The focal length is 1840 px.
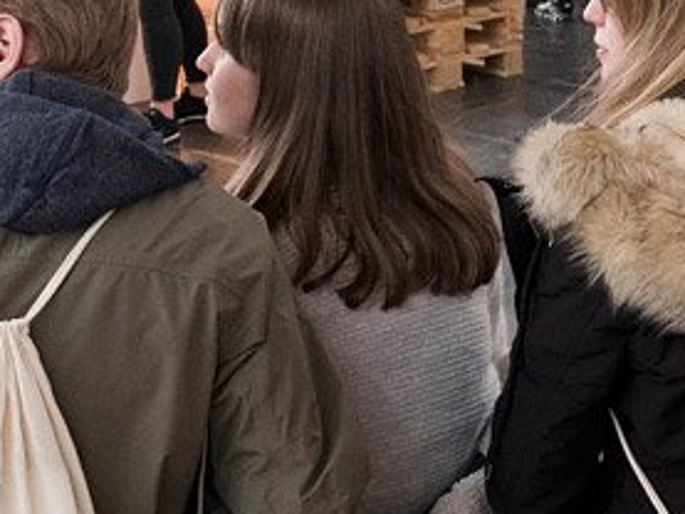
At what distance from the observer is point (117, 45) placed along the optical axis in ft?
6.62

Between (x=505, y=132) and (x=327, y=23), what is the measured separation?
4287 mm

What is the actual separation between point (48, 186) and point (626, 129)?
1.99 feet

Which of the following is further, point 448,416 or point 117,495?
point 448,416

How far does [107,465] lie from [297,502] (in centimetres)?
20

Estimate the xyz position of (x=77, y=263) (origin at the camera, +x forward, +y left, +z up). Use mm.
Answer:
(1791, 258, -7)

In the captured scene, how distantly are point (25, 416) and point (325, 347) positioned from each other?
52 centimetres

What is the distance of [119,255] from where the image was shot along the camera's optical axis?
5.90 ft

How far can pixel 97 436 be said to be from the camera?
1802 millimetres

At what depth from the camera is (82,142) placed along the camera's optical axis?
5.88ft

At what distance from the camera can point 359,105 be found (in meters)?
2.19

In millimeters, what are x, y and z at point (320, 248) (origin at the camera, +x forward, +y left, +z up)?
(2163, 27, 10)

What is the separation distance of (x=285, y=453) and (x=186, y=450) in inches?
4.2

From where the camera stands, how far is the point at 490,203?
2306 millimetres

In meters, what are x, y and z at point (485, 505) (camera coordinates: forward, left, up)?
(2.20, -0.16, -0.29)

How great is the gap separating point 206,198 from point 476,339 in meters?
0.55

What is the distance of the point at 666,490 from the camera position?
1987 mm

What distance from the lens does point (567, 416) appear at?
1.98m

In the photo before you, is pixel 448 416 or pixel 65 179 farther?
pixel 448 416

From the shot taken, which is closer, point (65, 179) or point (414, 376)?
point (65, 179)

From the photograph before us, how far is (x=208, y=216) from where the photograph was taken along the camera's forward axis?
1844 mm
